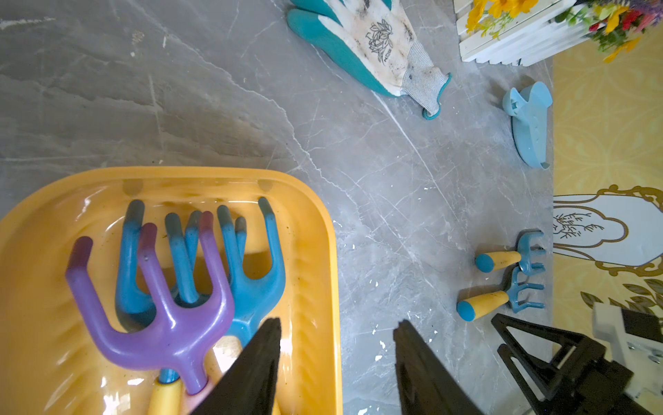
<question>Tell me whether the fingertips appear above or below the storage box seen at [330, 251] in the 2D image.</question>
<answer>below</answer>
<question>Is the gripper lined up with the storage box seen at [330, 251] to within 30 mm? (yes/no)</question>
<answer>yes</answer>
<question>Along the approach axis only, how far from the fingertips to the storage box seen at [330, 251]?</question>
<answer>around 71 mm</answer>
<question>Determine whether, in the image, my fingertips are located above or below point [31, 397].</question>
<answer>above</answer>
